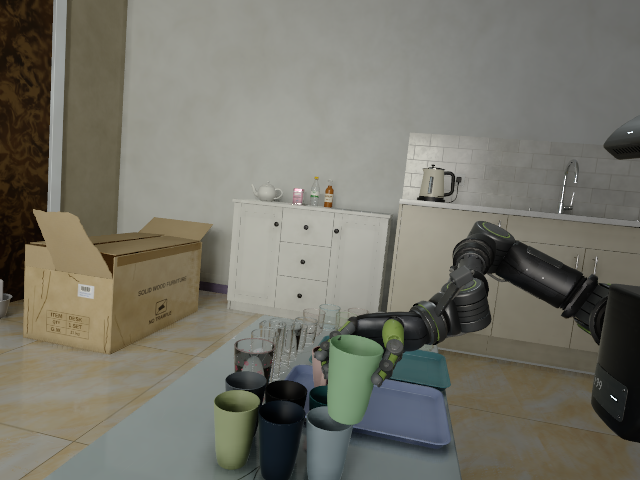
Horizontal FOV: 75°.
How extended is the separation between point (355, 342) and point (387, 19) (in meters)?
3.024

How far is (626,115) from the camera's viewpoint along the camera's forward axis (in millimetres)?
2756

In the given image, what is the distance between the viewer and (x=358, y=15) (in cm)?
306.4

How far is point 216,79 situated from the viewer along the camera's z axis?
10.943ft

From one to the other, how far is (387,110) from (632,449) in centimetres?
239.3

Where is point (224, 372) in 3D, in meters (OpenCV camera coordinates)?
(-0.223, 0.309, 0.978)

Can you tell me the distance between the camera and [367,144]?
3.126 meters

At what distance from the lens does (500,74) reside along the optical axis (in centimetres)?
289.6

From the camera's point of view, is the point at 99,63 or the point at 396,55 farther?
the point at 99,63

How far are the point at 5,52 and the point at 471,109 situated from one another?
298.1 cm

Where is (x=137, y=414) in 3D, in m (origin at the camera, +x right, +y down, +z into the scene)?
(-0.335, 0.320, 0.769)

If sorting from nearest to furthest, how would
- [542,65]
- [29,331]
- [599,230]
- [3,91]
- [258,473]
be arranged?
[258,473]
[29,331]
[599,230]
[3,91]
[542,65]

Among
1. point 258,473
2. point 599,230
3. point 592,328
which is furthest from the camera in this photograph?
point 599,230

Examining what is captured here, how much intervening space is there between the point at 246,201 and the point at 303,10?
5.004ft

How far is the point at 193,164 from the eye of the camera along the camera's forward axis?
3.437 metres

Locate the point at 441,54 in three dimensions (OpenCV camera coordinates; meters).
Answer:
(0.860, -1.313, 2.966)

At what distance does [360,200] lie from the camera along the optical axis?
10.406ft

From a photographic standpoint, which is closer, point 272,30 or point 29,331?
point 29,331

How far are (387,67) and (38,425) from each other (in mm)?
2883

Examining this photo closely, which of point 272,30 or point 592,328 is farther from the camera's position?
point 272,30

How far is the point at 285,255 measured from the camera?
9.485 ft

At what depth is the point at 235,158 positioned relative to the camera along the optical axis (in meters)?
3.356

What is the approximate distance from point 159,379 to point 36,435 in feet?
1.729
